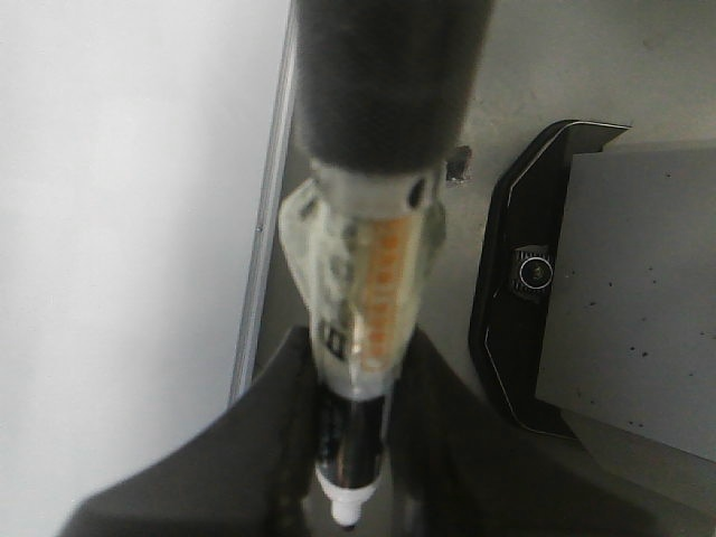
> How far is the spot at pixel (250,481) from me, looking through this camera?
6.4 cm
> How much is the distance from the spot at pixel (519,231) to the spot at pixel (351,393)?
85.4 cm
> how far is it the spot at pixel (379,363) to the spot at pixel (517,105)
100.7 cm
